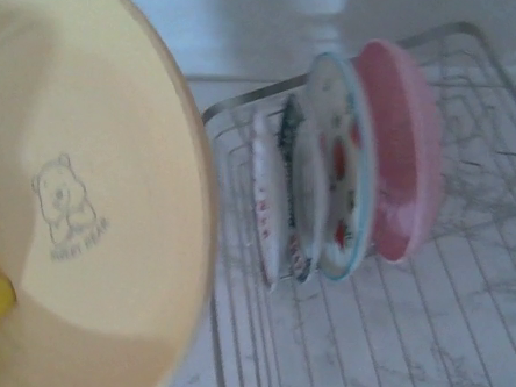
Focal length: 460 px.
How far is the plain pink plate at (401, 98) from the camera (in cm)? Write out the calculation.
Physical size: about 16.2 cm
Edges: (392, 45), (413, 252)
Size in pixels = sqrt((413 - 392)^2 + (252 - 45)^2) = 208 px
Depth = focal length * physical size / size in pixels = 460 * 16.2 / 208 = 35.8 cm
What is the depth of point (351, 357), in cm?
45.1
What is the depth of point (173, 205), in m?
0.171
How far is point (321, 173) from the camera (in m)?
0.375
